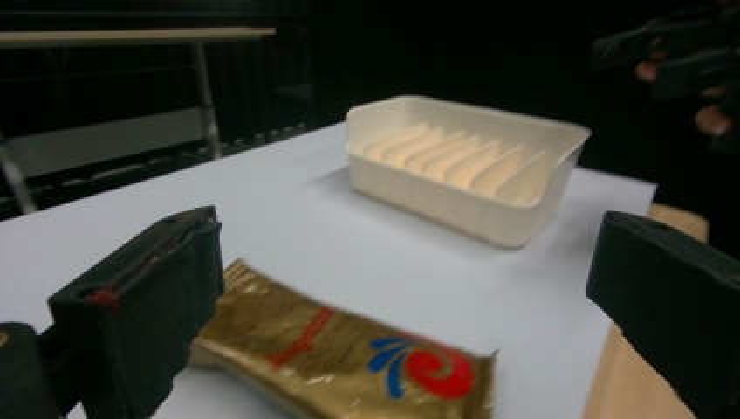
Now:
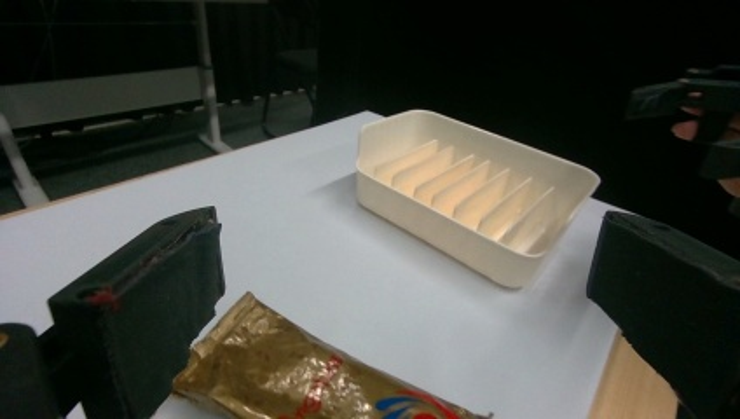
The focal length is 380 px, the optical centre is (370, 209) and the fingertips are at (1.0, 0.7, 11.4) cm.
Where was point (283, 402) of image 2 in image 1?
[272, 345]
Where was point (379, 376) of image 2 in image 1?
[373, 322]
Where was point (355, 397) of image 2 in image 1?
[347, 338]
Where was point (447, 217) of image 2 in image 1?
[438, 182]
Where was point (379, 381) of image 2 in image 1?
[373, 325]
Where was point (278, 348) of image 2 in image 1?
[268, 304]
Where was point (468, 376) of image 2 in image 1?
[472, 326]
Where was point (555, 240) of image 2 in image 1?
[549, 190]
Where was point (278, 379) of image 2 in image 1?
[267, 327]
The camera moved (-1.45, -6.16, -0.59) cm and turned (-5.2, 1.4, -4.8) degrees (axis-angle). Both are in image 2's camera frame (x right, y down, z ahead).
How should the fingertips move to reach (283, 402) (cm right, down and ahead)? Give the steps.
Match in image 1: (272, 345)
Lens distortion: small
Without the rotation = (272, 345) rotated by (5.2, -1.4, 4.8) degrees = (255, 299)
Shift in y = 299 - 402 = -103 px
Pixels from centre = 299 - 209 = 90 px
Depth = (focal length * move down - pixels from centre * move ahead) / shift = (380 * (-6.16) - 90 * (-0.59)) / (-103) = (-2340.8 - (-53.1)) / (-103) = -2287.7 / (-103) = 22.2 cm
Right of the camera = (x - centre x) * depth / focal length = (283 - 370) * 22.2 / 380 = -5.1 cm
Down from the camera = (y - centre y) * depth / focal length = (402 - 209) * 22.2 / 380 = 11.3 cm
From the fingertips = (right, down, depth) - fingertips = (-5.1, 11.3, 22.2) - (1.0, 0.7, 11.4) = (-6.1, 10.6, 10.8) cm
Between the fingers? no
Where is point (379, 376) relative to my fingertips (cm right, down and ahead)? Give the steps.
Match in image 1: (373, 322)
Lens distortion: small
Without the rotation = (373, 322) rotated by (5.2, -1.4, 4.8) degrees = (356, 285)
Shift in y = 285 - 376 = -91 px
Pixels from centre = 285 - 209 = 76 px
Depth = (focal length * move down - pixels from centre * move ahead) / shift = (380 * (-6.16) - 76 * (-0.59)) / (-91) = (-2340.8 - (-44.84)) / (-91) = -2295.96 / (-91) = 25.2 cm
Right of the camera = (x - centre x) * depth / focal length = (379 - 370) * 25.2 / 380 = 0.6 cm
Down from the camera = (y - centre y) * depth / focal length = (376 - 209) * 25.2 / 380 = 11.1 cm
From the fingertips = (right, down, depth) - fingertips = (0.6, 11.1, 25.2) - (1.0, 0.7, 11.4) = (-0.4, 10.4, 13.8) cm
Between the fingers? no
